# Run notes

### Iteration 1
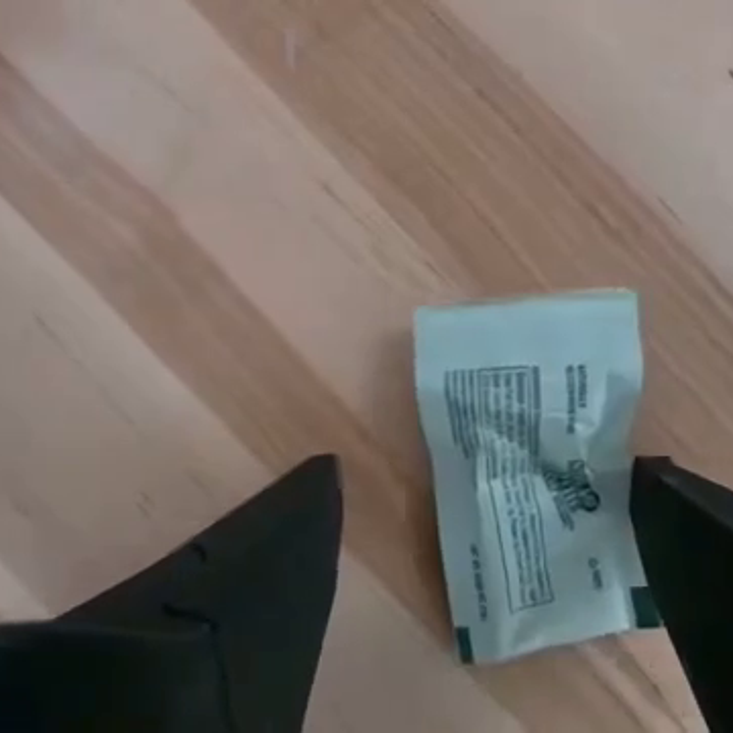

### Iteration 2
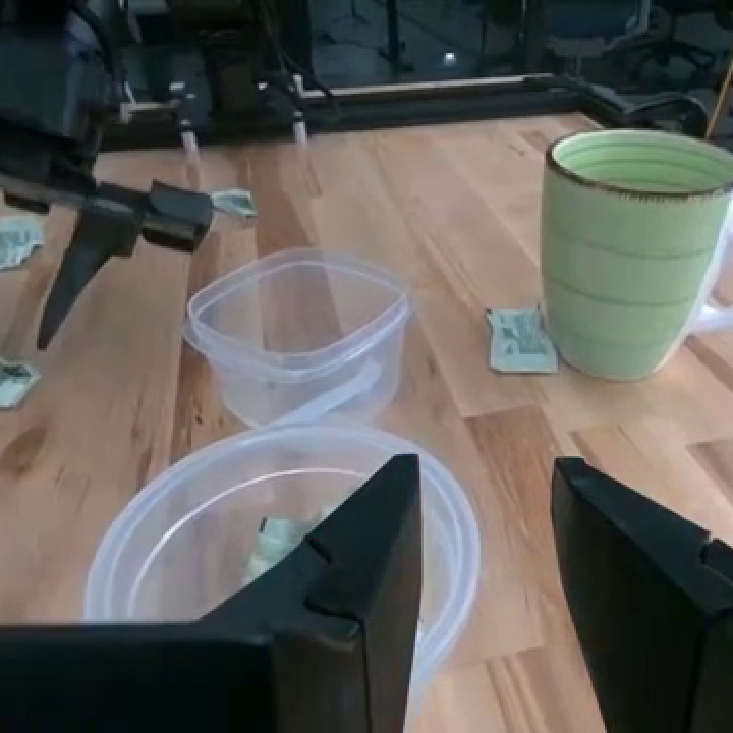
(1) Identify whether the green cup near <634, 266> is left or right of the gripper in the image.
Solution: Right
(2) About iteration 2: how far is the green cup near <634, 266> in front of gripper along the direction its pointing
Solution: 182mm
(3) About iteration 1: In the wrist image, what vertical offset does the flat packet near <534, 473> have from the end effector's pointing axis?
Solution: Up by 7mm
